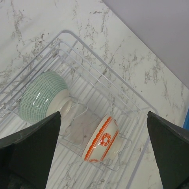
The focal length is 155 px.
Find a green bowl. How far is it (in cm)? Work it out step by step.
Pixel: (43, 100)
Edge pixels: (20, 102), (68, 90)
Size in the image = √((68 − 20)² + (102 − 90)²) = 49 px
Real size ≈ 8.7 cm
Depth = focal length × real size / size in the image = 155 × 8.7 / 49 = 27.5 cm
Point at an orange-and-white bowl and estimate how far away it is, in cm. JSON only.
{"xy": [101, 139], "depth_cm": 29.4}
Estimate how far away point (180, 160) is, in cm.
8.4
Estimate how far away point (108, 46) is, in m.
0.50
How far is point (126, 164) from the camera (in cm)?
44.7
